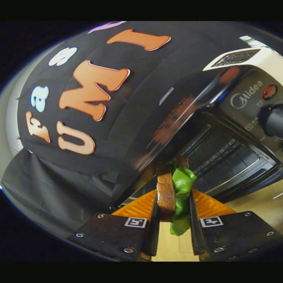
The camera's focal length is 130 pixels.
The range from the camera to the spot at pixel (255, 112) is 6.1 centimetres.
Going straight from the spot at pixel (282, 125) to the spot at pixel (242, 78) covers 4.7 centimetres.
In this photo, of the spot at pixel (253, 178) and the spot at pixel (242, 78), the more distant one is the spot at pixel (253, 178).
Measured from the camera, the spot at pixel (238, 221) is 4.6 centimetres away.
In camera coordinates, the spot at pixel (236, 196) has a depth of 15.8 centimetres.
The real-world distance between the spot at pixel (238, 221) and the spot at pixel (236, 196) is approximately 16.2 centimetres.
